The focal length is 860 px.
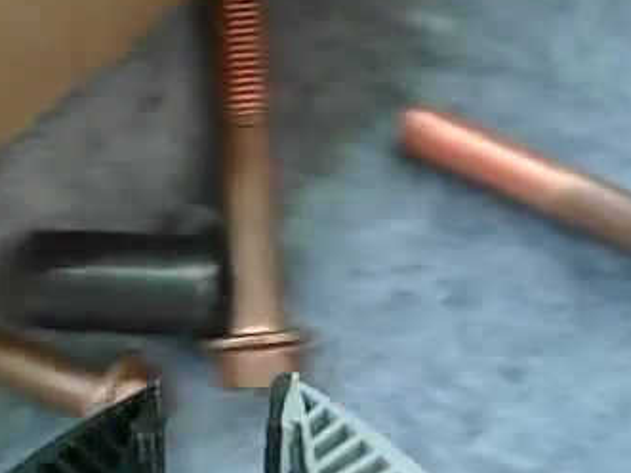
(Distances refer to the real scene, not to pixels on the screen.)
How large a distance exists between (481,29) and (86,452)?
0.097m

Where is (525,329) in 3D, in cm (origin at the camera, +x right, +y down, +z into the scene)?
(3.6, 1.6, 15.5)

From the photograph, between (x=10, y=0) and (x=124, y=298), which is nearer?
(x=10, y=0)

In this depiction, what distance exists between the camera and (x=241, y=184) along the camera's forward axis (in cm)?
14.4

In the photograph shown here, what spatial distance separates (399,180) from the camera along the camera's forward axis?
0.154m

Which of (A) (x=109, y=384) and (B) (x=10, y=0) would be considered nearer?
(B) (x=10, y=0)

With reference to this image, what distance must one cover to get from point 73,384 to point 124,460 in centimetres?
3.5

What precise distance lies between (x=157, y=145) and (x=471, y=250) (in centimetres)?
5.8

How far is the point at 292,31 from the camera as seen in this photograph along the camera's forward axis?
0.154m

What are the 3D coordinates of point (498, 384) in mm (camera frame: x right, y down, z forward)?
(31, 26, 155)

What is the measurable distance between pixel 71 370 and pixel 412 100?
0.075 metres

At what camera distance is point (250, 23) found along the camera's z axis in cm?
14.7

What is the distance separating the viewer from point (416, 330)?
154mm

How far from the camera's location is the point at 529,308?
15.5 centimetres

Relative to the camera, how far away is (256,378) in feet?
0.459

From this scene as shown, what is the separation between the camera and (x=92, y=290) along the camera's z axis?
0.136 metres

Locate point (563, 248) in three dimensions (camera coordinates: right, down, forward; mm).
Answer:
(42, 2, 155)

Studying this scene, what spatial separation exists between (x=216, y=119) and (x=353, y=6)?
3.1 cm

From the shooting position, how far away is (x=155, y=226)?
150 mm

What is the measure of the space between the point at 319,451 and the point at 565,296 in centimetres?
6.4

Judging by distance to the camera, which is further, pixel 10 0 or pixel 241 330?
pixel 241 330
